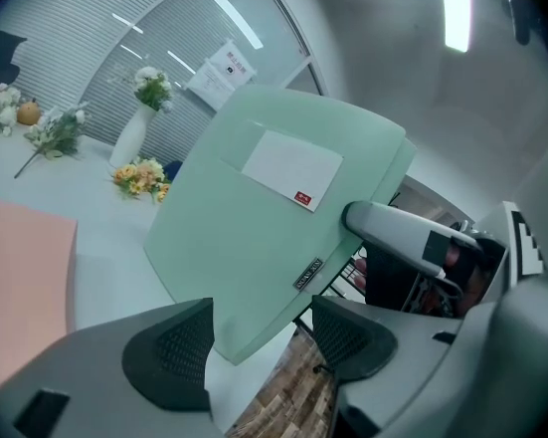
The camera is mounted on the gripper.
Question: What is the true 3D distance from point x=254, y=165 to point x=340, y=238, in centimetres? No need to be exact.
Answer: That's roughly 11 cm.

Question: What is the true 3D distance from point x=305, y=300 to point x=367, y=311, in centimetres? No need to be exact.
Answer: That's roughly 8 cm.

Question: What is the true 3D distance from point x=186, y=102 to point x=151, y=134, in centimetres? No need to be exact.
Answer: That's roughly 32 cm.

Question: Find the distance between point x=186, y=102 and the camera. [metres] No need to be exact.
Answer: About 0.77 m.

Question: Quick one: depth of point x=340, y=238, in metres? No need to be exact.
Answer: About 0.12 m.

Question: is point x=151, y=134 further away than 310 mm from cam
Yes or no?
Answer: yes

